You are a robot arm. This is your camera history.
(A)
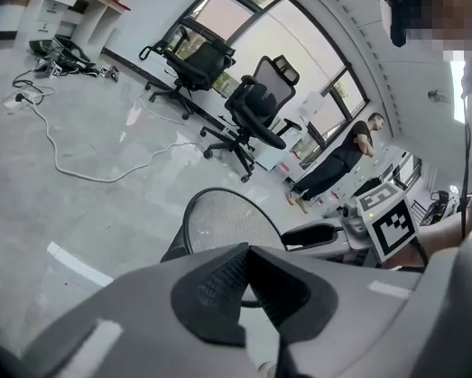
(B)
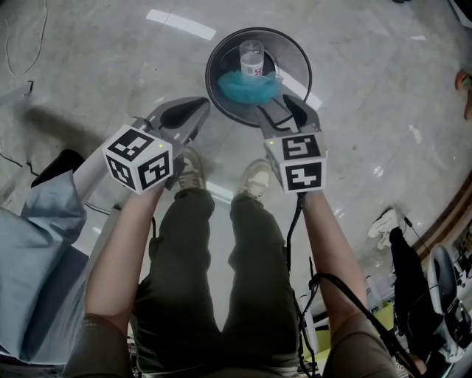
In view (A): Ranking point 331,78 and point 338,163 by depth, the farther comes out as point 331,78.
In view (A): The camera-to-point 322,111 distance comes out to 210 centimeters.
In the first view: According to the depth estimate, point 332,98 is 193 centimeters from the camera.
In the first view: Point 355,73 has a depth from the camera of 154 centimeters.
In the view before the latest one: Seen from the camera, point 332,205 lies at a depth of 214 centimeters.
